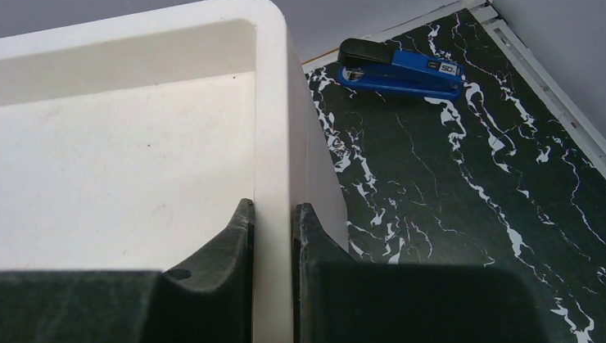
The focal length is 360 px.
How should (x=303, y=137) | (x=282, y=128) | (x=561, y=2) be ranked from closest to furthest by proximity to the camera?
(x=282, y=128)
(x=303, y=137)
(x=561, y=2)

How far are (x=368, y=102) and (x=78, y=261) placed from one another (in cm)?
37.1

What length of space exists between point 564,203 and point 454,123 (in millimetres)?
140

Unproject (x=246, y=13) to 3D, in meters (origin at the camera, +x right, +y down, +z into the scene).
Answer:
(-0.026, -0.071, 0.158)

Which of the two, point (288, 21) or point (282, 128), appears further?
point (288, 21)

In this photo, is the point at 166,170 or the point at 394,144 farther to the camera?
the point at 394,144

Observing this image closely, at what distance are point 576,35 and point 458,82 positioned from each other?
137 millimetres

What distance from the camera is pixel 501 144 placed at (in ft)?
1.33

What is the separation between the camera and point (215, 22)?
0.533 feet

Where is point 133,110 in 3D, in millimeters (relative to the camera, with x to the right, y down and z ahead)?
(-96, -35, 198)

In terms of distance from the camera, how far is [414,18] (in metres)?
0.50

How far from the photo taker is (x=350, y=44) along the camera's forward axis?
1.410 ft

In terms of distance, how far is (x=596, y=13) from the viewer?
368 millimetres

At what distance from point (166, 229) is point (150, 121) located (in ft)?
0.20

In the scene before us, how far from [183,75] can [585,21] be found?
43.2 centimetres

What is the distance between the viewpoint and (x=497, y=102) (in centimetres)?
42.5

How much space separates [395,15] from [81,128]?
0.43 meters

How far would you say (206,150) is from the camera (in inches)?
7.16

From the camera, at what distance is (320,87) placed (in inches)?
19.06

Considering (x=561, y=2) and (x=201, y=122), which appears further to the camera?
(x=561, y=2)

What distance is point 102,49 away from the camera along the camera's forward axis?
7.02 inches

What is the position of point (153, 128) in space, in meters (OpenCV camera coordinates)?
(-0.082, -0.024, 0.192)

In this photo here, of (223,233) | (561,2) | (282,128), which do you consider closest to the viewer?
(223,233)
